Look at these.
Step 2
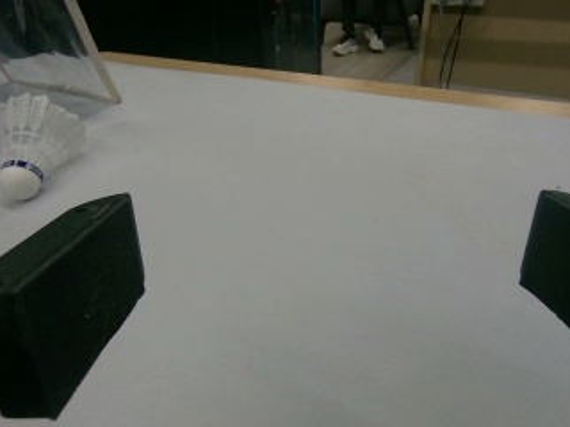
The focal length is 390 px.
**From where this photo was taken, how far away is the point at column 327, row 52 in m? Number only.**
3.079

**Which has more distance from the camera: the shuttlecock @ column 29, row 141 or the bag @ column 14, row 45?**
bag

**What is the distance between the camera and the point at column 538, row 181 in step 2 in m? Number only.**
0.269

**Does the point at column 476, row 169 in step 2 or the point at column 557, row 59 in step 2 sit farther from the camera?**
point at column 557, row 59 in step 2

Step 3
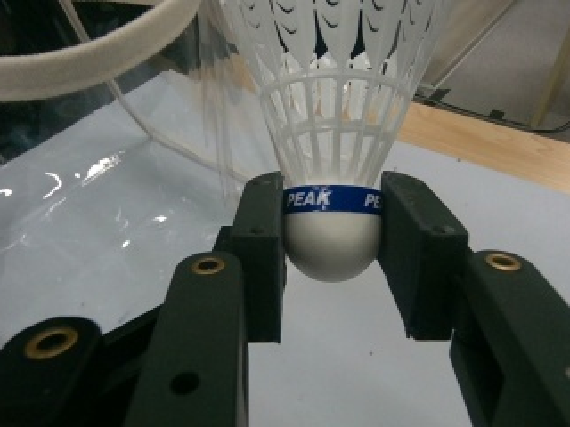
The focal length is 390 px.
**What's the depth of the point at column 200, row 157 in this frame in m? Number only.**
0.378

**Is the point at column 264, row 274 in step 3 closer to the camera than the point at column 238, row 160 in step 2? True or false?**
true

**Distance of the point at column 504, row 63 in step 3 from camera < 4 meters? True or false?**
true

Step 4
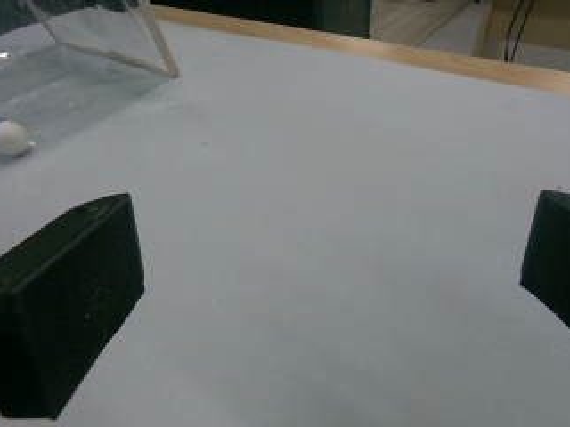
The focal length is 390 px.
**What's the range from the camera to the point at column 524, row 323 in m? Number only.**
0.173

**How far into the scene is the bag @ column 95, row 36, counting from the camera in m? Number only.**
0.427

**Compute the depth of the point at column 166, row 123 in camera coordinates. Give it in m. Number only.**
0.329

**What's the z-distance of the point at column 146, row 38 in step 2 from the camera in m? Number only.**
1.365

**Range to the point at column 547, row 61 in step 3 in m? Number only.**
1.729

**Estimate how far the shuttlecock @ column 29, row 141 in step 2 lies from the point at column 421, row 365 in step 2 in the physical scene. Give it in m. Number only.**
0.310

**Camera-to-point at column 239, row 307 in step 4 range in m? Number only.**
0.192

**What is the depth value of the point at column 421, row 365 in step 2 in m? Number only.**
0.166

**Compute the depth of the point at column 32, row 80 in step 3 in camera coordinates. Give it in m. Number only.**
0.096

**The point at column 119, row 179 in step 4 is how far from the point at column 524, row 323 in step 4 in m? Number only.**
0.261

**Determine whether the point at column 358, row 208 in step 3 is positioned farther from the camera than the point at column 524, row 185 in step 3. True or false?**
false

